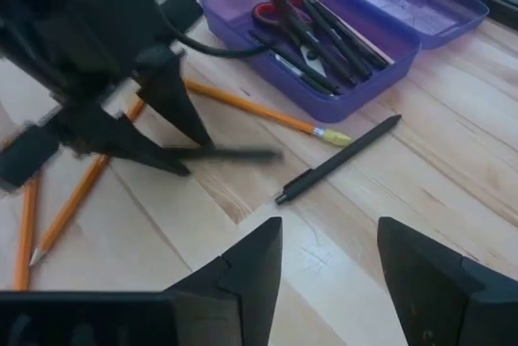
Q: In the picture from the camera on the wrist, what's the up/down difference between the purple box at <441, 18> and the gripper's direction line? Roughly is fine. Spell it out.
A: ten centimetres up
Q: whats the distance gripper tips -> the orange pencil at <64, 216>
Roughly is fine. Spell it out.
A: twenty-three centimetres
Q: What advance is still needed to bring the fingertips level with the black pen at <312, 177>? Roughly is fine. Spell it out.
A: fourteen centimetres
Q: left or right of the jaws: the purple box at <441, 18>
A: right
